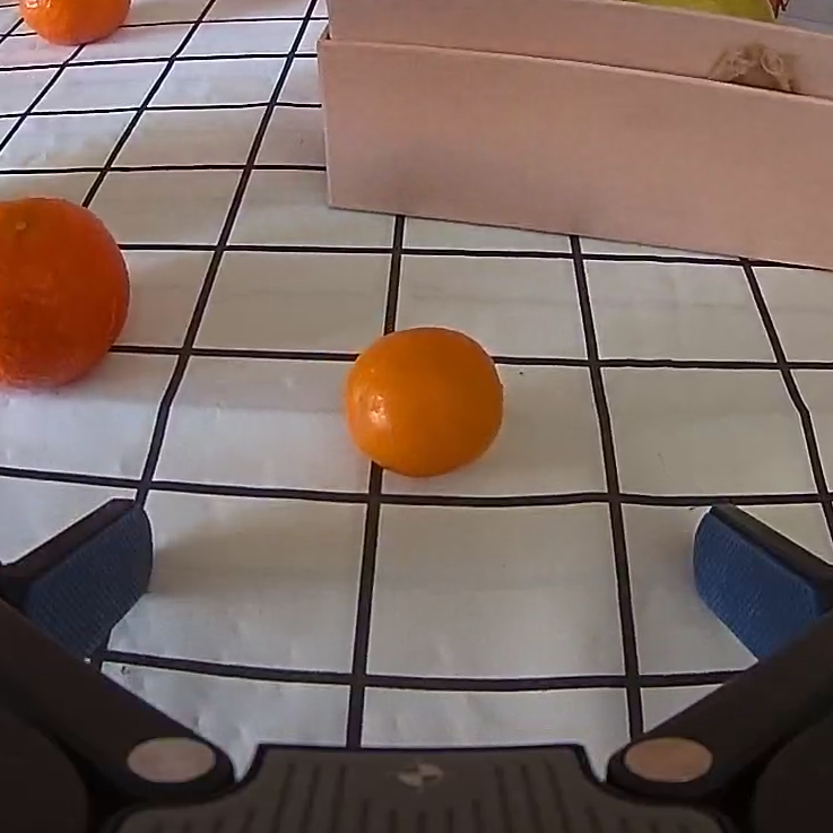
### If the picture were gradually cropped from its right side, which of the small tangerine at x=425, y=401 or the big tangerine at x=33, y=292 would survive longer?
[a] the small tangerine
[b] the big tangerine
b

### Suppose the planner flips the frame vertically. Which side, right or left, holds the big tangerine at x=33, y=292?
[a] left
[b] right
a

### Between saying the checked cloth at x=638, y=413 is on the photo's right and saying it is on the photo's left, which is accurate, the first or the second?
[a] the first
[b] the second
a

